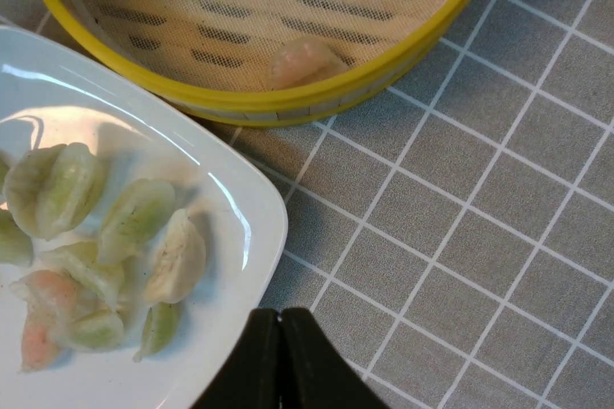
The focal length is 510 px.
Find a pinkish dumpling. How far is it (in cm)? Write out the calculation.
Location: (305, 59)
Endpoints: (269, 71), (333, 52)
Apparent span = √((333 - 269)² + (71 - 52)²) = 67 px
True span ≈ 3.7 cm
Distance = focal length × true span / apparent span = 510 × 3.7 / 67 = 28.2 cm
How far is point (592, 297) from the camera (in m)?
0.311
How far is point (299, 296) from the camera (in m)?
0.330
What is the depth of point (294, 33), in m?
0.301
